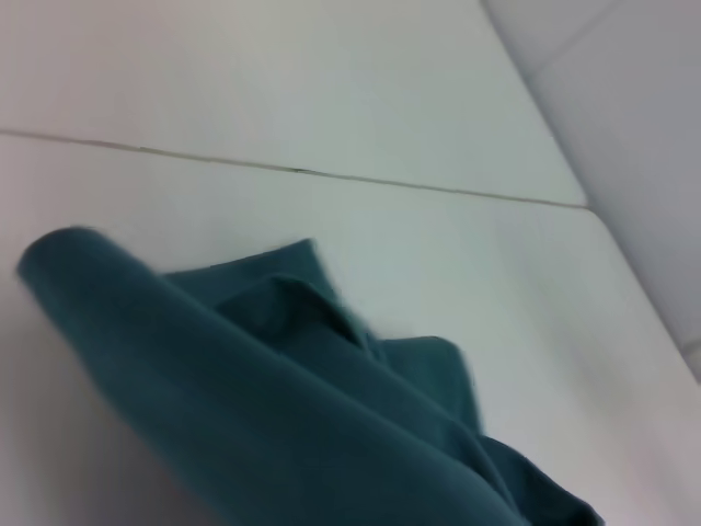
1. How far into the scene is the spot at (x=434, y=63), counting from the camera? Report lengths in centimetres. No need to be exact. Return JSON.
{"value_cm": 70}
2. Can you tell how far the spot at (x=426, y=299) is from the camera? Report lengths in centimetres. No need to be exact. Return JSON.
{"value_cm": 47}
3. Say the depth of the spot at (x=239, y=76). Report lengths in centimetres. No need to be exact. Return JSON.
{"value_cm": 46}
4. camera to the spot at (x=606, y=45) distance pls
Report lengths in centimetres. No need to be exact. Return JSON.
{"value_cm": 79}
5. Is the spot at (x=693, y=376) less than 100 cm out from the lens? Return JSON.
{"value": true}
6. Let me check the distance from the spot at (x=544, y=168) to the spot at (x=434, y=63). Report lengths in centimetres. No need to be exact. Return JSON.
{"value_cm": 17}
